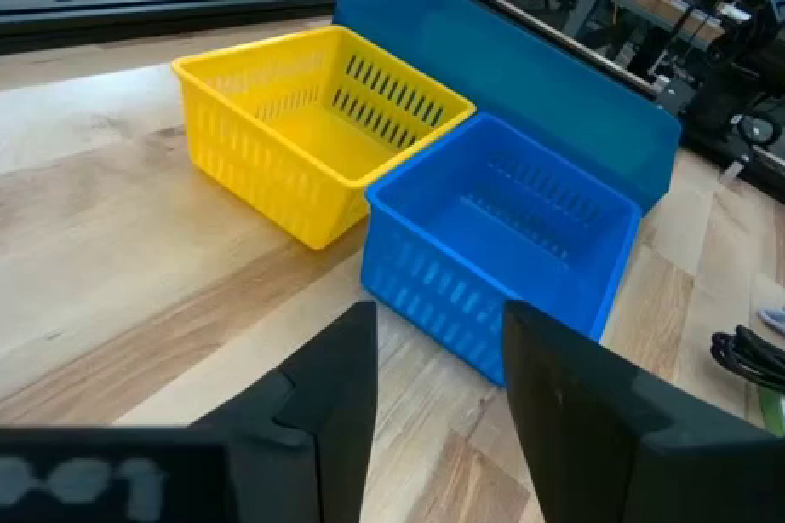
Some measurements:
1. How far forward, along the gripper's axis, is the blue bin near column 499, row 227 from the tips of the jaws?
Close to 24.0 centimetres.
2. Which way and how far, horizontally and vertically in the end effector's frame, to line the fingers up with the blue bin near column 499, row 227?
Move 5.6 centimetres right and 6.4 centimetres down.
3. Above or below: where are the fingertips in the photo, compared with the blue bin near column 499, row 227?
In the photo, the fingertips are below the blue bin near column 499, row 227.
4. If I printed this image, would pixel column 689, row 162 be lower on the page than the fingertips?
No.
